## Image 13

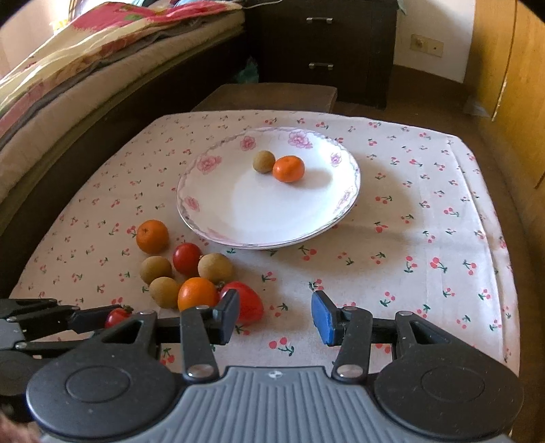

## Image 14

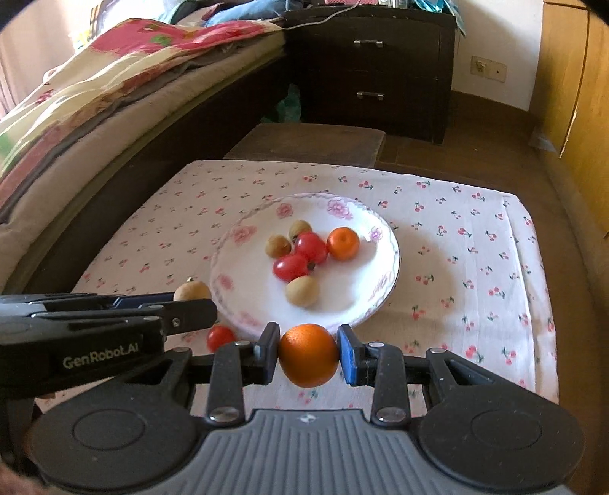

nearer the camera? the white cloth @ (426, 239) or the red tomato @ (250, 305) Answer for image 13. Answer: red tomato
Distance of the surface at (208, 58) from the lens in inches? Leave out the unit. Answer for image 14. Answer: 20.1
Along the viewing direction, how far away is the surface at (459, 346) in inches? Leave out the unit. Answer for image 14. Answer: 8.7
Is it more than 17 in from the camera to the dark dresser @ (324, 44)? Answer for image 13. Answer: yes
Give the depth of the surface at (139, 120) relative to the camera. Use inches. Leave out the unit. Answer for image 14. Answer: 15.2
